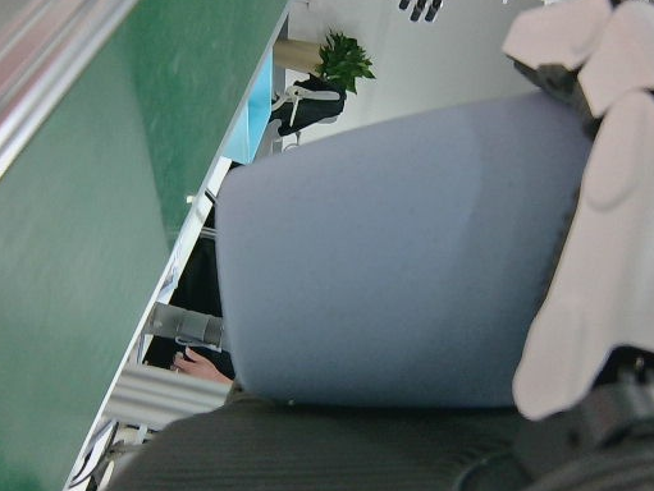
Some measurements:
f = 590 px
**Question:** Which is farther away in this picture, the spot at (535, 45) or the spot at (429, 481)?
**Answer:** spot at (535, 45)

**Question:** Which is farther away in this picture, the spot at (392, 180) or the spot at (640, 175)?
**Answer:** spot at (392, 180)

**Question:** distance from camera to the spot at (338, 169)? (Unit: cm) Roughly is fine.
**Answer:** 10

